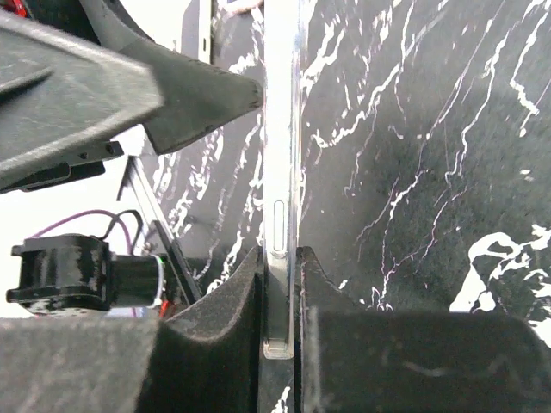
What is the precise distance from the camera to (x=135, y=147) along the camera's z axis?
0.663 metres

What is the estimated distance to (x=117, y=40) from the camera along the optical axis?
0.212 meters

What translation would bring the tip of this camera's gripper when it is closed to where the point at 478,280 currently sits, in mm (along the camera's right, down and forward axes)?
(90, 15, 14)

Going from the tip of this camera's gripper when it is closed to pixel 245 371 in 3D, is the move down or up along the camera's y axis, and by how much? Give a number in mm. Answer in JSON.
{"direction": "down", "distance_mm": 19}

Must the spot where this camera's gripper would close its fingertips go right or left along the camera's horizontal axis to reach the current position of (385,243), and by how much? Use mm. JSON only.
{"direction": "right", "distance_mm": 60}

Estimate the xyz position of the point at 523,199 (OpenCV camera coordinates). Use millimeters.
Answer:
(106, -3, 152)

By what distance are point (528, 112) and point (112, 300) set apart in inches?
16.25

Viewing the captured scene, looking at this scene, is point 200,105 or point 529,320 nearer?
point 529,320

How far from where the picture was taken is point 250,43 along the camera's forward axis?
0.372 m

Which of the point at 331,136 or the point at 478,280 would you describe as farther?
the point at 331,136

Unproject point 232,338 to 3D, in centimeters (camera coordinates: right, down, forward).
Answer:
(-0.8, 2.5, 7.1)

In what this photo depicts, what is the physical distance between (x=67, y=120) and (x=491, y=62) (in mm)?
180

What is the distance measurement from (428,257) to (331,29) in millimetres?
183

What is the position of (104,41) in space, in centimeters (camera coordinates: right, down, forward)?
(-9.4, -9.2, 21.4)

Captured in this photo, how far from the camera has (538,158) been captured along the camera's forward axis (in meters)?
0.149

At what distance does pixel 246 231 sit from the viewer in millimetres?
334

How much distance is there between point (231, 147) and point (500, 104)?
0.261 m

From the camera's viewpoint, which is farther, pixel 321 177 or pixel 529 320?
pixel 321 177

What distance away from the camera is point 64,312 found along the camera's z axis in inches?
15.01

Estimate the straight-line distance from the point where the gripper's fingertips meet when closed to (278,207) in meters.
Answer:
0.037

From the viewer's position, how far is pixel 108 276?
0.416 metres

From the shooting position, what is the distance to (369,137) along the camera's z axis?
22.8 centimetres

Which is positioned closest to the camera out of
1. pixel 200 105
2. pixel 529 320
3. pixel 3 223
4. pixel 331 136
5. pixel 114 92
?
pixel 114 92

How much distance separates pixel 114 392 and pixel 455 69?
20.5 centimetres

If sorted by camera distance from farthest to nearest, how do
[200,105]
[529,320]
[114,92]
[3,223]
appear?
[3,223] > [200,105] > [529,320] > [114,92]

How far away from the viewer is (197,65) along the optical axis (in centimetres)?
20.5

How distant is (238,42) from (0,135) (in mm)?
313
